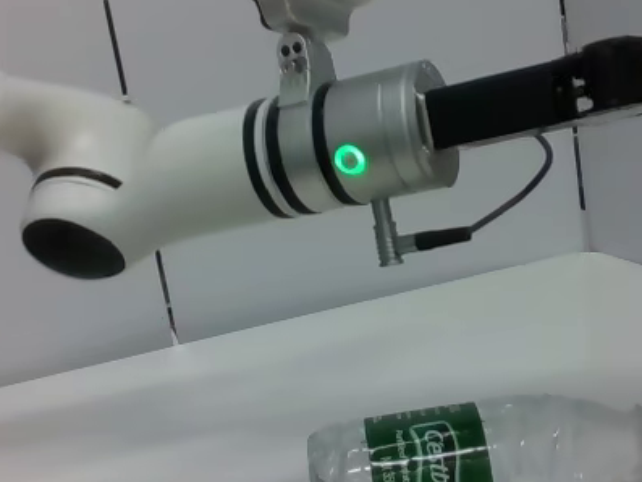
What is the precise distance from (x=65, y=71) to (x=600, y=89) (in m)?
0.570

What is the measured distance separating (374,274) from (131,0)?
321 millimetres

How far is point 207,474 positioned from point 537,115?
313mm

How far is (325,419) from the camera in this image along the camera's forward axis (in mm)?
633

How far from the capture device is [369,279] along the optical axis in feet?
2.998

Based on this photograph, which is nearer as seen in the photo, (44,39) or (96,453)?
(96,453)

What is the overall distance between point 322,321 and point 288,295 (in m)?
0.053

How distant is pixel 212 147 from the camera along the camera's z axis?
1.465ft

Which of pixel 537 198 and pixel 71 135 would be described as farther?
pixel 537 198

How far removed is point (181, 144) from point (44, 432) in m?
0.328

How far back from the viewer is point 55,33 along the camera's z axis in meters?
0.821

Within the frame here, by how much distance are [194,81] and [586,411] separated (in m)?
0.508

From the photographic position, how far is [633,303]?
76.9cm

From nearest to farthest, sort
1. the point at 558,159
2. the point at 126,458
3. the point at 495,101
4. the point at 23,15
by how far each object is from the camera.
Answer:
the point at 495,101, the point at 126,458, the point at 23,15, the point at 558,159

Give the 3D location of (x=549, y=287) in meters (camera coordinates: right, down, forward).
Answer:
(0.200, 0.041, 0.851)

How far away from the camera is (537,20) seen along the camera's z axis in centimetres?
89.8

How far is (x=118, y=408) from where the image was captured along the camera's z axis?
0.725 metres

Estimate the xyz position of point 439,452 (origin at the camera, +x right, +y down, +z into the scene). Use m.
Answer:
(0.053, 0.095, 0.440)

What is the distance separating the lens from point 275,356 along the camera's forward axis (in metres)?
0.784

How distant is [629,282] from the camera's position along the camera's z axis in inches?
32.53

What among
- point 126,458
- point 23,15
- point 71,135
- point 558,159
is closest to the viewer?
point 71,135

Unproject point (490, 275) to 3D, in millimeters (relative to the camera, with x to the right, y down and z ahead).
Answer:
(161, 33, 919)

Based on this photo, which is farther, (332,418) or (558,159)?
(558,159)
